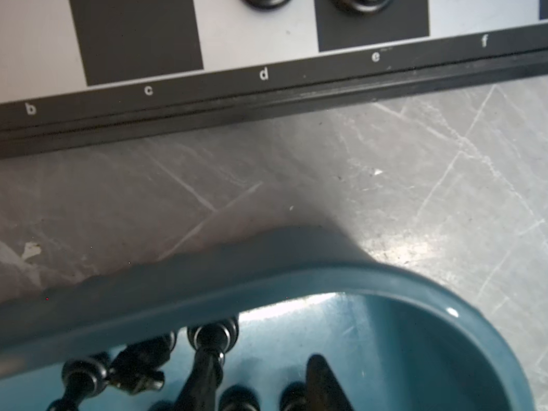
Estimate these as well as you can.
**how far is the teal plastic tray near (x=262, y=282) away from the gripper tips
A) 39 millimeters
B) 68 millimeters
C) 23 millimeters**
A

